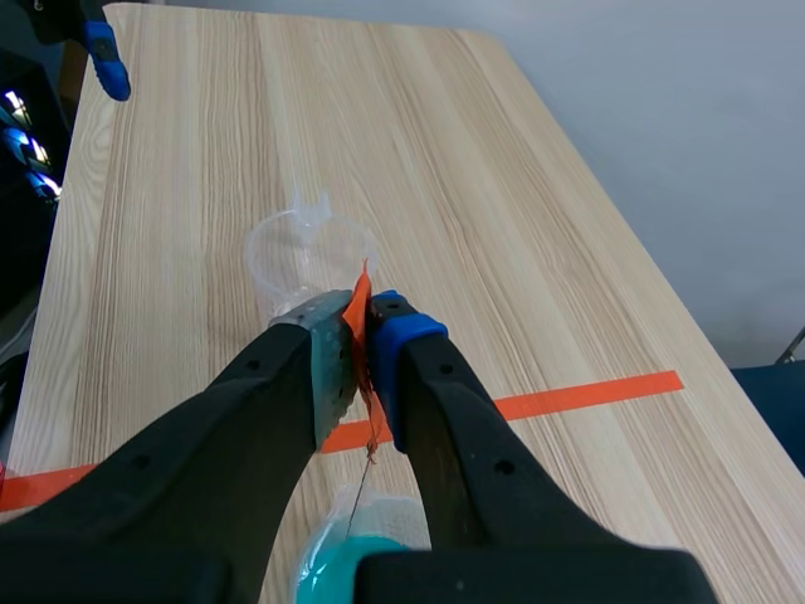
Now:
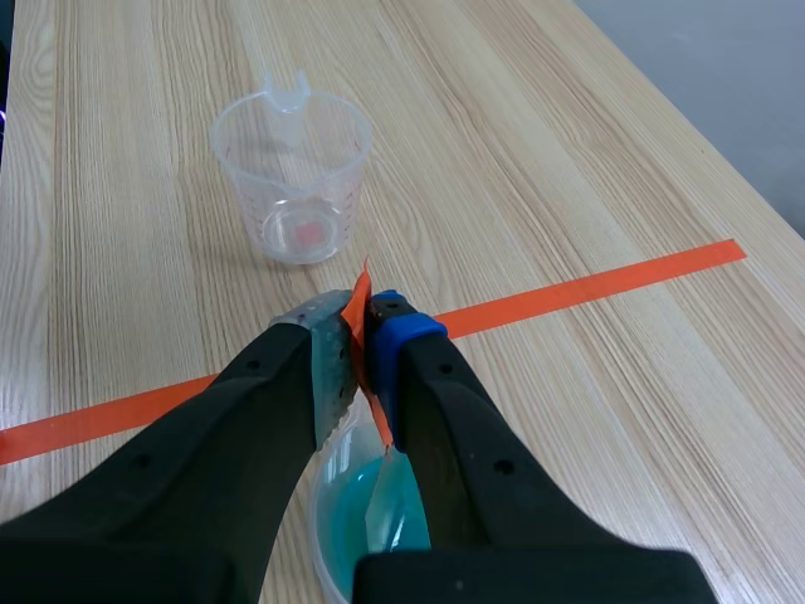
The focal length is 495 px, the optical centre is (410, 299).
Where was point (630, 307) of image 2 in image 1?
[579, 424]
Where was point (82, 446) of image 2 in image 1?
hidden
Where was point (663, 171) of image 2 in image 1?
[623, 302]
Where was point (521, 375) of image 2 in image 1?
hidden
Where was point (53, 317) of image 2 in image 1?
[82, 376]
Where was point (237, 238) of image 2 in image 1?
[249, 322]
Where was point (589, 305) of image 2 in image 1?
[543, 417]
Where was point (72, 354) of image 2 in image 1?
[95, 412]
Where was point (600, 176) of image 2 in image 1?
[568, 300]
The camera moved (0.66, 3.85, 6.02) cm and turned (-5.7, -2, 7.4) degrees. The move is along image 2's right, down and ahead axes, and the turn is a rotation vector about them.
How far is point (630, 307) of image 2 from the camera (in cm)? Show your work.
Match in image 1: (579, 424)
Lens distortion: small
Without the rotation = (579, 424) rotated by (5.7, 2, -7.4) degrees = (607, 351)
Shift in y = 351 − 307 = 44 px
Pixels from centre = 351 − 299 = 52 px
Depth = (focal length × move down − pixels from centre × move ahead) ÷ shift = (495 × 3.85 − 52 × 6.02) ÷ 44 = (1905.75 − 313.04) ÷ 44 = 1592.71 ÷ 44 = 36.2 cm
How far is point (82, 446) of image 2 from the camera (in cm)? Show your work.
Match in image 1: hidden, so can't triangulate
Depth by eye ≈ 26.9 cm
